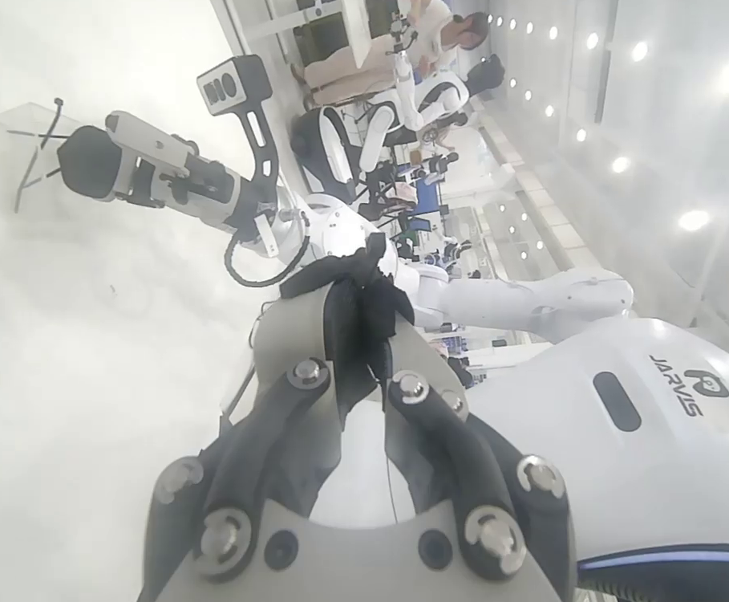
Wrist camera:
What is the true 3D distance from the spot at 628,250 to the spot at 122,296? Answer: They're about 5.580 m apart.
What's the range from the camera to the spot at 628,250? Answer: 4.546 m.
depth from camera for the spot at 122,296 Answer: Its depth is about 0.371 m.
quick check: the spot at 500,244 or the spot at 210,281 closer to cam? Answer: Should be the spot at 210,281.
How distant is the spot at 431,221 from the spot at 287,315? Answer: They're about 4.883 m apart.
